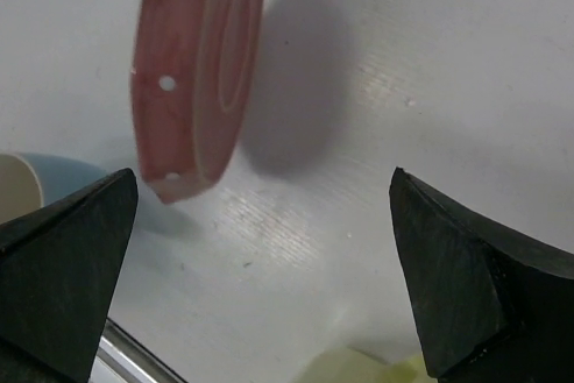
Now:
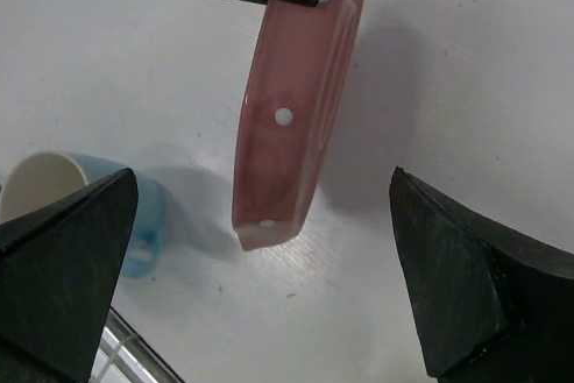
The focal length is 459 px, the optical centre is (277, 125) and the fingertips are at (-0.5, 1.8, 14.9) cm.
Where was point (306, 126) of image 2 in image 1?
[189, 89]
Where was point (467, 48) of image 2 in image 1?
[382, 13]
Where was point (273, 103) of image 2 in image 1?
[156, 72]
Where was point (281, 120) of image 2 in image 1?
[165, 86]
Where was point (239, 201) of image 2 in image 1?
[143, 160]
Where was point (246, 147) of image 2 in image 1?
[138, 112]
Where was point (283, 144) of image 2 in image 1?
[171, 107]
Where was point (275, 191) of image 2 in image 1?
[173, 148]
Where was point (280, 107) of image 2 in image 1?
[163, 75]
